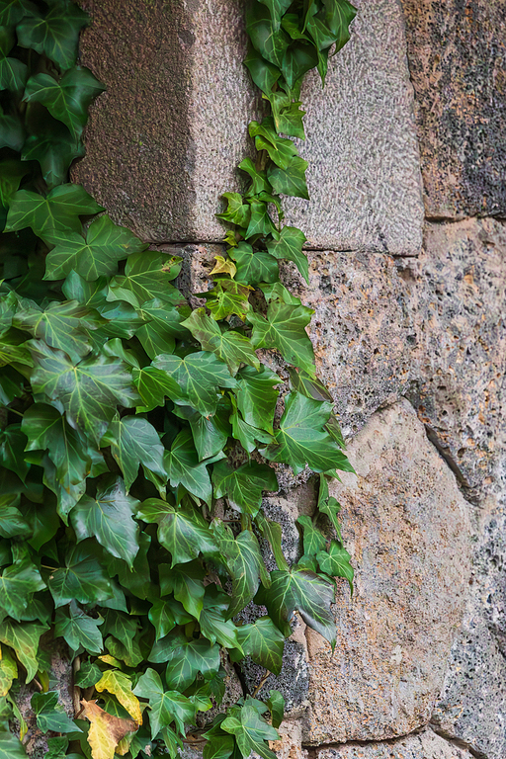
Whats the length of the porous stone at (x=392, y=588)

The maximum extent of the porous stone at (x=392, y=588) is roughly 32.8 centimeters.

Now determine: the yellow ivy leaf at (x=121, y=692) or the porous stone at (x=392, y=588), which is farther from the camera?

Of the yellow ivy leaf at (x=121, y=692) and the porous stone at (x=392, y=588), the one farther from the camera is the porous stone.

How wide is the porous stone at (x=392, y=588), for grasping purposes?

The porous stone at (x=392, y=588) measures 12.0 centimeters across.

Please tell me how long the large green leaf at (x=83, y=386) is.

The estimated length of the large green leaf at (x=83, y=386) is 8.7 centimeters.

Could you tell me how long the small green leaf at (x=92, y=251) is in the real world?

The longest measurement of the small green leaf at (x=92, y=251) is around 8.1 centimeters.

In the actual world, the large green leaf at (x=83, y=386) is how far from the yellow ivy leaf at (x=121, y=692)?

A string stretched from the large green leaf at (x=83, y=386) to the yellow ivy leaf at (x=121, y=692) would measure 26.0 centimeters.

